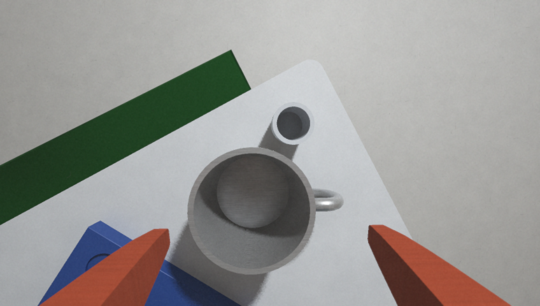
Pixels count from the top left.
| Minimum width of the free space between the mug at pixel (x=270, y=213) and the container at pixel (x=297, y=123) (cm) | 1 |
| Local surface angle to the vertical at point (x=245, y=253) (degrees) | 3 |
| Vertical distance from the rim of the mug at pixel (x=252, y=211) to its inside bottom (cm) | 8 |
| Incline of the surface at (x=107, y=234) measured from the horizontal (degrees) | 89 |
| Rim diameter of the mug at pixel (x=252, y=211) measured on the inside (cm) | 8 |
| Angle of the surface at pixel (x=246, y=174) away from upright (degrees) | 90 |
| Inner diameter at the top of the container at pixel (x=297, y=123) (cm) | 3 |
